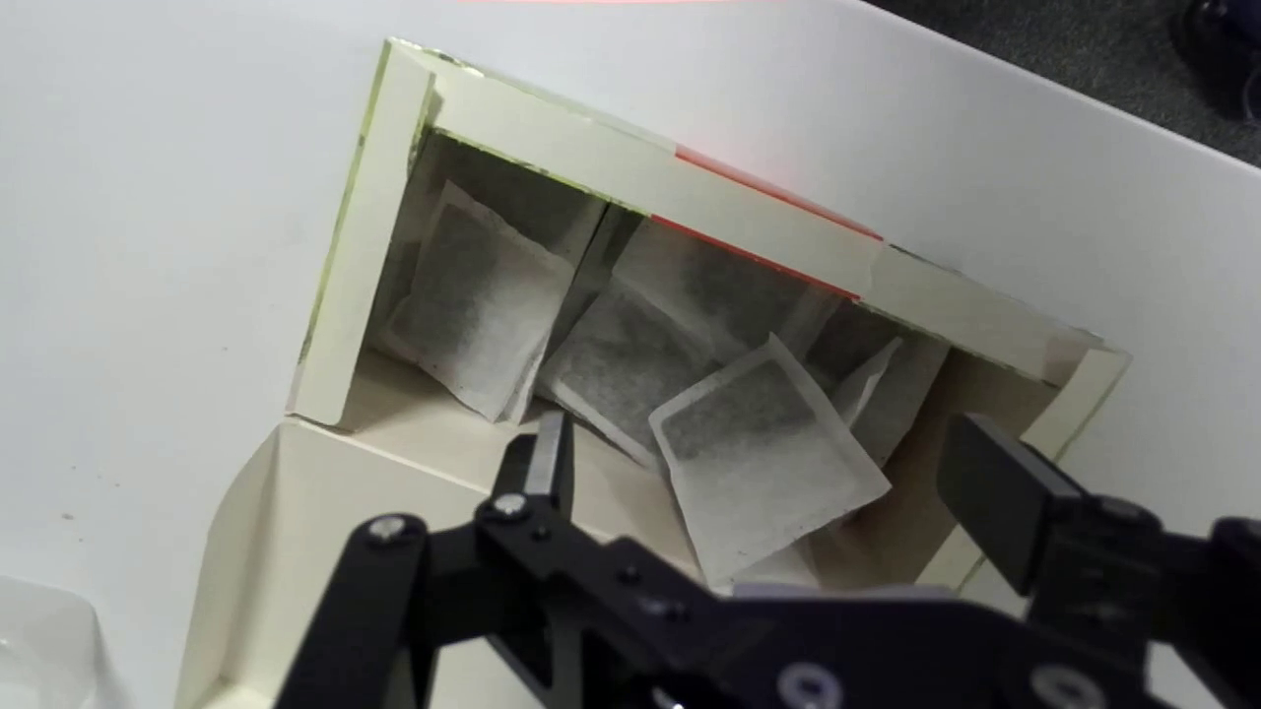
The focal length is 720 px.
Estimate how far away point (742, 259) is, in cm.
28.0
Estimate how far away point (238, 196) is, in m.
0.35
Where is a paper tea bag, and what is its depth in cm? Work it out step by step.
Pixel: (772, 469)
Opposite edges: (679, 507), (835, 410)
Apparent size = sqrt((835 - 679)**2 + (507 - 410)**2) = 184 px
Actual size ~ 6.6 cm
Depth = focal length * actual size / apparent size = 720 * 6.6 / 184 = 25.8 cm
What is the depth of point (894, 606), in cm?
9.9
